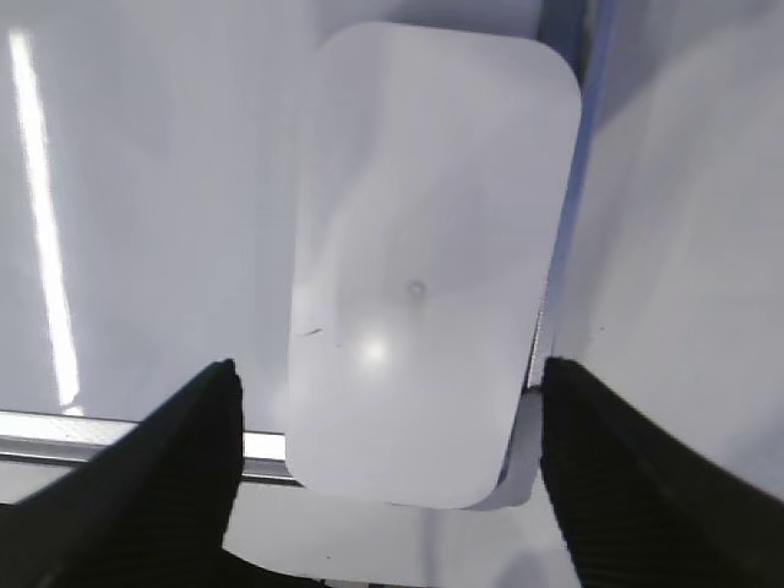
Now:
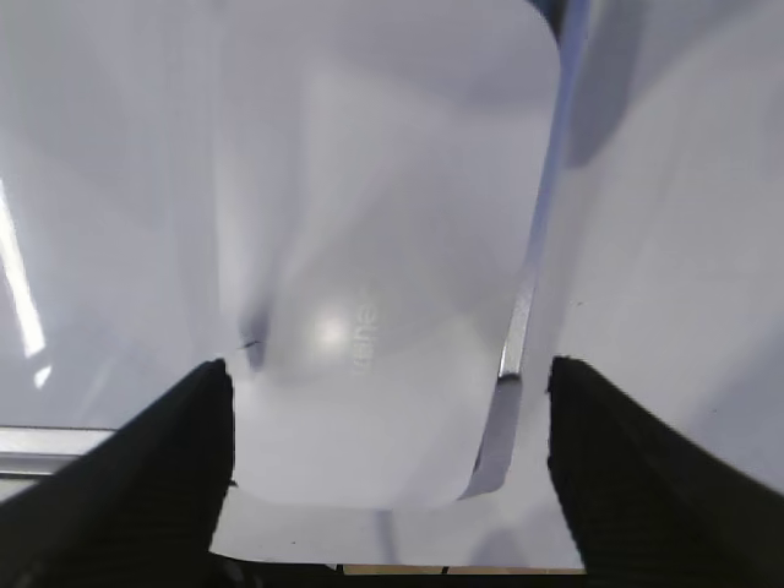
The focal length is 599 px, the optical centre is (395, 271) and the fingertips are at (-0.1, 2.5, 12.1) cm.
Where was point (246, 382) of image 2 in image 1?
[305, 370]
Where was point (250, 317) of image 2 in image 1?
[316, 306]
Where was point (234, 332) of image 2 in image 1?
[302, 319]
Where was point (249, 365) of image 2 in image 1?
[309, 353]
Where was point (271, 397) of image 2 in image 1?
[325, 386]
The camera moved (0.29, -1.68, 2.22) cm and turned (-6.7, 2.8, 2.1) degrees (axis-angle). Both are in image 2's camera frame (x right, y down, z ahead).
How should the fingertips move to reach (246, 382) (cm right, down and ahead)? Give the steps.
Match in image 1: (305, 370)
Lens distortion: small
Corrected for the turn = (305, 370) rotated by (6.7, -2.8, -2.1) degrees = (279, 303)
Disparity in y = 303 - 382 = -79 px
Pixels from centre = 303 - 271 = 32 px
Depth = (focal length * move down - pixels from centre * move ahead) / disparity = (599 * (-1.68) - 32 * 2.22) / (-79) = (-1006.32 - 71.04) / (-79) = -1077.36 / (-79) = 13.6 cm
Right of the camera = (x - centre x) * depth / focal length = (246 - 395) * 13.6 / 599 = -3.4 cm
Down from the camera = (y - centre y) * depth / focal length = (382 - 271) * 13.6 / 599 = 2.5 cm
From the fingertips = (right, down, depth) - fingertips = (-3.4, 2.5, 13.6) - (-0.1, 2.5, 12.1) = (-3.3, 0.0, 1.5) cm
If I closed now, would that point be between the fingertips? no
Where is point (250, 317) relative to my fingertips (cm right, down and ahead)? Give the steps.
Match in image 1: (316, 306)
Lens distortion: small
Corrected for the turn = (316, 306) rotated by (6.7, -2.8, -2.1) degrees = (286, 239)
Disparity in y = 239 - 317 = -78 px
Pixels from centre = 239 - 271 = -32 px
Depth = (focal length * move down - pixels from centre * move ahead) / disparity = (599 * (-1.68) - (-32) * 2.22) / (-78) = (-1006.32 - (-71.04)) / (-78) = -935.28 / (-78) = 12.0 cm
Right of the camera = (x - centre x) * depth / focal length = (250 - 395) * 12.0 / 599 = -2.9 cm
Down from the camera = (y - centre y) * depth / focal length = (317 - 271) * 12.0 / 599 = 0.9 cm
From the fingertips = (right, down, depth) - fingertips = (-2.9, 0.9, 12.0) - (-0.1, 2.5, 12.1) = (-2.8, -1.6, -0.1) cm
If I closed now, would that point be between the fingertips? maybe
